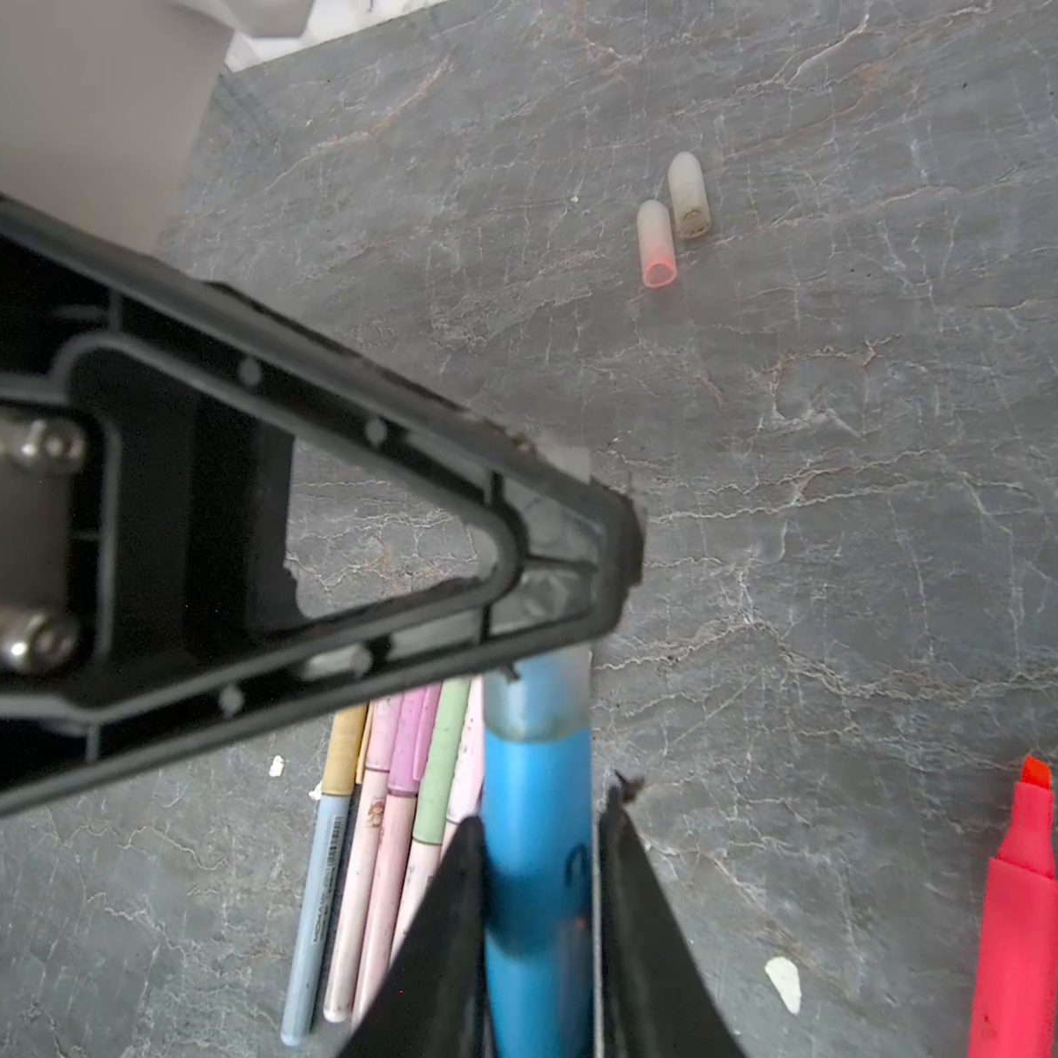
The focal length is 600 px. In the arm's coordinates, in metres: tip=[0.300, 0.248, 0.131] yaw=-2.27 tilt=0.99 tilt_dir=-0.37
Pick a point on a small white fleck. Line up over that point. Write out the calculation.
Small white fleck: pixel (784, 986)
Spot straight below the gripper: (703, 841)
Gap right in the image ≈ 0.018 m
Gap up in the image ≈ -0.034 m
Image right, in the arm's axes = (cos(yaw), sin(yaw)) = (cos(-2.27), sin(-2.27)) = (-0.644, -0.765)
Image up, in the arm's axes = (-sin(yaw), cos(yaw)) = (0.765, -0.644)
Move = gap right * image right + gap up * image up = 0.018 * (-0.644, -0.765) + (-0.034) * (0.765, -0.644) = (-0.038, 0.008) m
Goal = tip + move = (0.300, 0.248) + (-0.038, 0.008) = (0.262, 0.256) m
Distance to move = sqrt((-0.038)^2 + 0.008^2) = 0.039 m
Lined up to begin with (within 0.02 m)? 0.039 >= 0.02, so no
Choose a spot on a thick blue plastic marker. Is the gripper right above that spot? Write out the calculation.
Thick blue plastic marker: pixel (539, 771)
Spot straight below the gripper: (703, 841)
Gap right in the image ≈ 0.010 m (measured in the arm's xy plane; from this camera angle, the point appears left of the landing spot)
Gap up in the image ≈ 0.010 m
Image right, in the arm's axes = (cos(yaw), sin(yaw)) = (cos(-2.27), sin(-2.27)) = (-0.644, -0.765)
Image up, in the arm's axes = (-sin(yaw), cos(yaw)) = (0.765, -0.644)
Move = gap right * image right + gap up * image up = 0.010 * (-0.644, -0.765) + 0.010 * (0.765, -0.644) = (0.001, -0.014) m
Goal = tip + move = (0.300, 0.248) + (0.001, -0.014) = (0.301, 0.234) m
Distance to move = sqrt(0.001^2 + (-0.014)^2) = 0.014 m
Lined up (within 0.02 m)? 0.014 < 0.02, so yes
